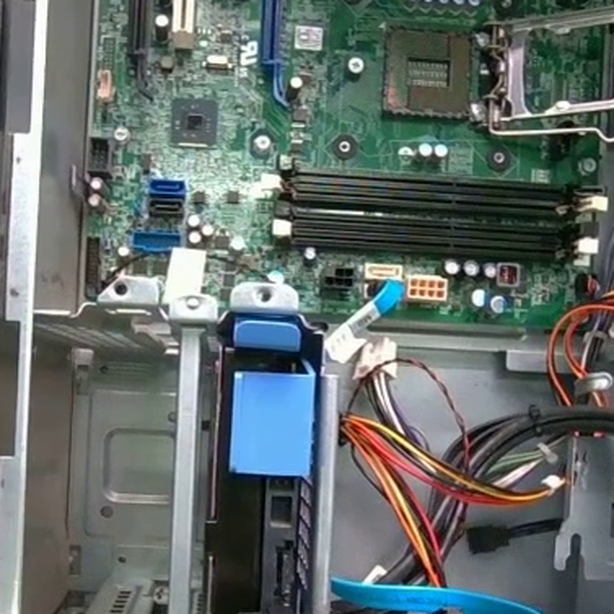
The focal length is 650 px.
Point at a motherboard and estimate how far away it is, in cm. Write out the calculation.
Position in the image: (300, 140)
Opposite edges: (89, 156), (598, 161)
Size in pixels = sqrt((598 - 89)^2 + (161 - 156)^2) = 509 px
True size: about 24.0 cm
Depth = focal length * true size / size in pixels = 650 * 24.0 / 509 = 30.6 cm
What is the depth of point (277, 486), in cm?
16.8
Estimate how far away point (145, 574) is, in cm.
31.3
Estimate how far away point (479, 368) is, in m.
0.318
